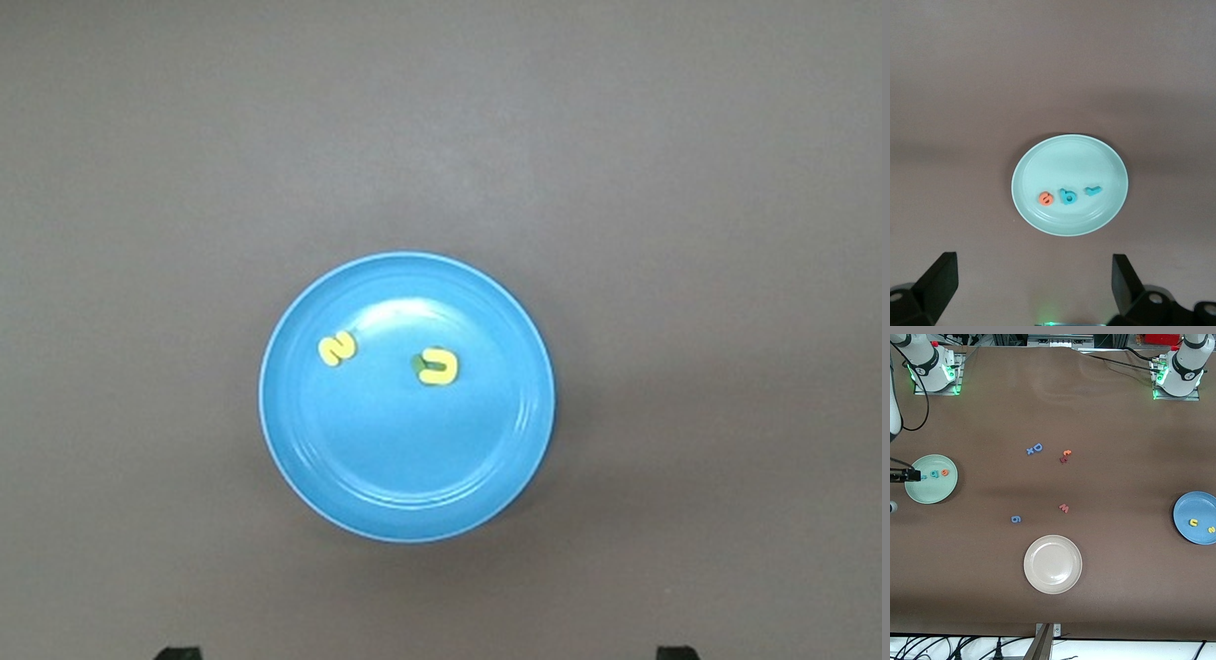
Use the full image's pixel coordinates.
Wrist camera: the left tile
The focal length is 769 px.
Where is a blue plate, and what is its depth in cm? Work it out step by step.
Pixel: (436, 453)
Edges: (260, 396), (554, 396)
Apparent size = 554 - 260 = 294 px
Physical size ~ 19.8 cm
Distance = focal length * physical size / apparent size = 769 * 19.8 / 294 = 51.8 cm
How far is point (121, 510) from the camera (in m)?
0.547
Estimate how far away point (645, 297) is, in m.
0.532
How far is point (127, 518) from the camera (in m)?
0.548
